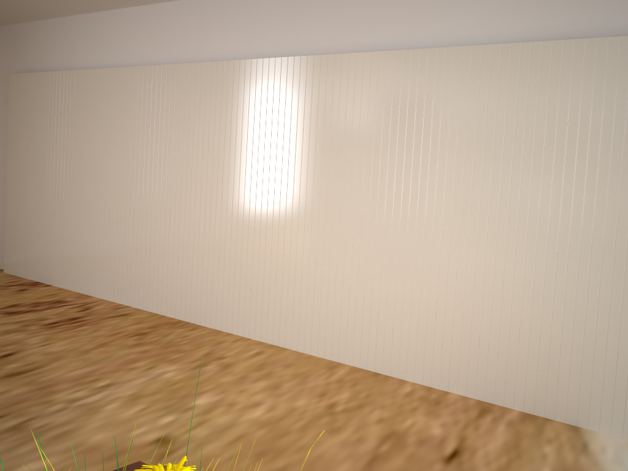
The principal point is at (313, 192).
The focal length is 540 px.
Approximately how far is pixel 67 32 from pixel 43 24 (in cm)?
37

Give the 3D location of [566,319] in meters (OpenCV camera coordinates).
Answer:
(1.29, 0.65, 2.76)

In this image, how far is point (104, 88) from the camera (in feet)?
14.9

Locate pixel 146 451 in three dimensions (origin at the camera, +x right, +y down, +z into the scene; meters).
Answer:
(-0.71, 1.09, 2.29)

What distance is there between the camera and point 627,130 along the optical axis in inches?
103

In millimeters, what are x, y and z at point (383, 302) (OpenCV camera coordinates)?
(421, 665, 3278)

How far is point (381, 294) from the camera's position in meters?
3.28

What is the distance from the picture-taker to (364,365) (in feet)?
11.0

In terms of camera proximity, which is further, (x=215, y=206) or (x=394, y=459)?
(x=215, y=206)

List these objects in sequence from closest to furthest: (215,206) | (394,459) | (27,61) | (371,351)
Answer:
(394,459)
(371,351)
(215,206)
(27,61)

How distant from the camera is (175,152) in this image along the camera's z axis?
415 cm

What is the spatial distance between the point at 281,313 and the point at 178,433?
131 centimetres

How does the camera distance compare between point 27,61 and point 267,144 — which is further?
point 27,61

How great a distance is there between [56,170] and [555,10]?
4.22 m

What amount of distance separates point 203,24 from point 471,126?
2209 millimetres

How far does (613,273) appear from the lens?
104 inches

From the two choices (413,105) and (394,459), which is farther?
(413,105)

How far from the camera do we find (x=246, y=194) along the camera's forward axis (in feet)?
12.5

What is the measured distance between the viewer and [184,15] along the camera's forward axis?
4.17m

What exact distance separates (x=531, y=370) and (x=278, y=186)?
6.15 feet

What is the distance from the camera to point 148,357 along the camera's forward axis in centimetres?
335

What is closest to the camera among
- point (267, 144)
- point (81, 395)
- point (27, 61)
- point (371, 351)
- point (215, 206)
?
point (81, 395)

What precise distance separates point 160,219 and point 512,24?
2.85m
